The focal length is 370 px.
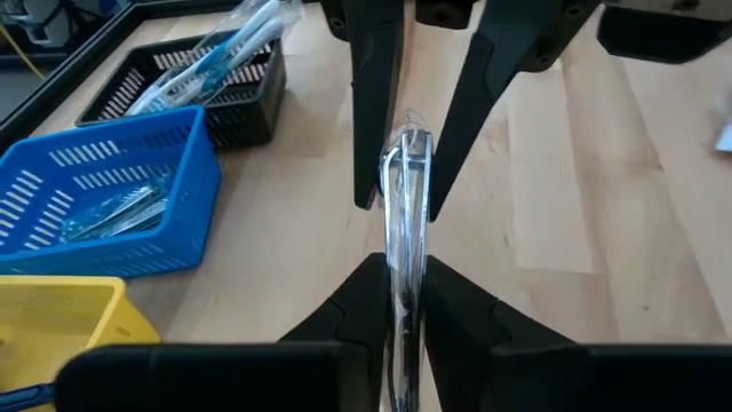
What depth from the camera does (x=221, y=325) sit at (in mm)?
221

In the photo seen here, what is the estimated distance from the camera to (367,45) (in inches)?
4.07

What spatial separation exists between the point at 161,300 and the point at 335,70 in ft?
0.83

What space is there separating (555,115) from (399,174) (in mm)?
231

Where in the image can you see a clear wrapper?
(403,218)

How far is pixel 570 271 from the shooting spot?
20.6cm

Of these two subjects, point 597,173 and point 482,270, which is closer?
point 482,270

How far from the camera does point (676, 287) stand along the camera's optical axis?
19.1cm

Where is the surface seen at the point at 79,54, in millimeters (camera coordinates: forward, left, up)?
(450, 355, 191)

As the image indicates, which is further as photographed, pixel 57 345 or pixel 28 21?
pixel 28 21

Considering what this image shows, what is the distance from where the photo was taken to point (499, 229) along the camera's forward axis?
229 mm

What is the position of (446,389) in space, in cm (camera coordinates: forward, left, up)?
(7.7, -1.6, -3.8)

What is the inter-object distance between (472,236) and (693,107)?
0.19m

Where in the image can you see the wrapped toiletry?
(399, 275)

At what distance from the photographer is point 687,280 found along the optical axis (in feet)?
0.63

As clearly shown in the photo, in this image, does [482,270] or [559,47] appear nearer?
[559,47]

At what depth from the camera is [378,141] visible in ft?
0.34

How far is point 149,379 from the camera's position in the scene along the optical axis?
0.115 feet

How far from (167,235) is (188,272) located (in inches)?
2.00
